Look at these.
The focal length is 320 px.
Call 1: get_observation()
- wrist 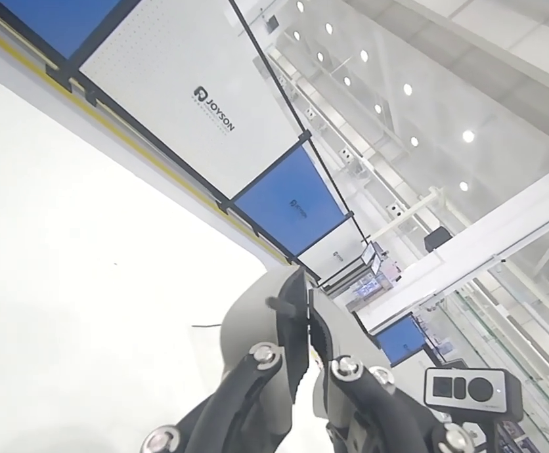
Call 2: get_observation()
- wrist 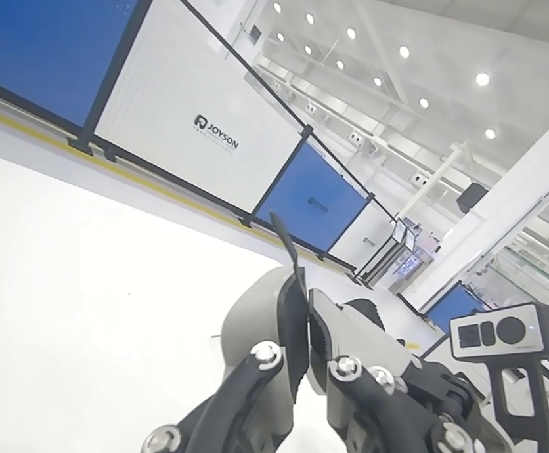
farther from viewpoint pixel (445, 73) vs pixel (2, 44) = pixel (445, 73)
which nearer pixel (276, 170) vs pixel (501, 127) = pixel (276, 170)
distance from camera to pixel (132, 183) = 2.13 metres
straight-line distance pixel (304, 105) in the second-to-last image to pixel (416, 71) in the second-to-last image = 2.27 metres
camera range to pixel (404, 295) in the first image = 2.88 metres
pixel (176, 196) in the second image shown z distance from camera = 2.39 metres
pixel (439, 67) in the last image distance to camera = 3.91 metres
